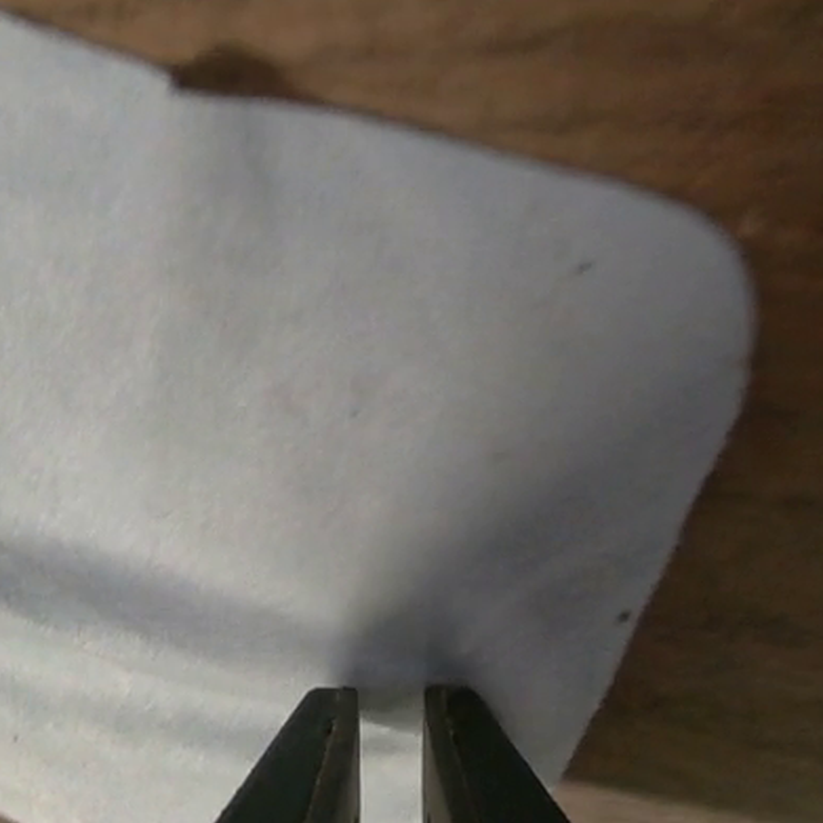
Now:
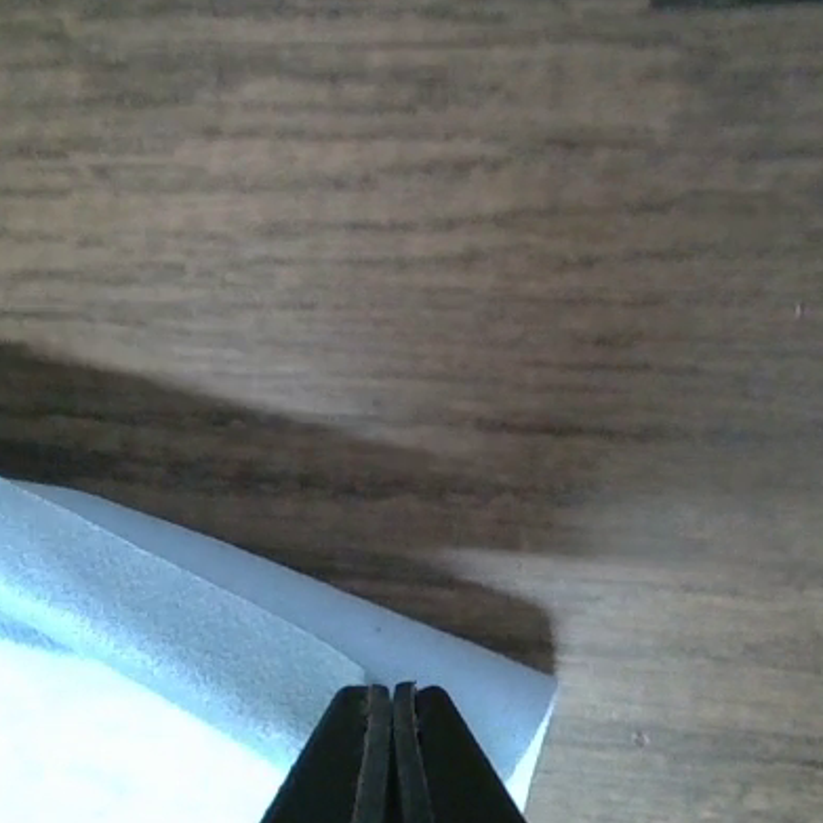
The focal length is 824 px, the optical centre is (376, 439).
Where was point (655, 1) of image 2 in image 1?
out of view
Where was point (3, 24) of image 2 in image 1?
out of view
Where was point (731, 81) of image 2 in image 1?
out of view
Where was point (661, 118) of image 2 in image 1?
out of view
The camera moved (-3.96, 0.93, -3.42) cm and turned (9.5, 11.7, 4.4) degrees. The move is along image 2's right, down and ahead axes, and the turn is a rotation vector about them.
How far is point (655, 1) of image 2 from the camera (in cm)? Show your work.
Same point in image 1: out of view, so can't triangulate
Estimated depth ≈ 9.6 cm
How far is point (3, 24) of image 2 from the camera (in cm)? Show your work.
Same point in image 1: out of view, so can't triangulate
Estimated depth ≈ 10.9 cm
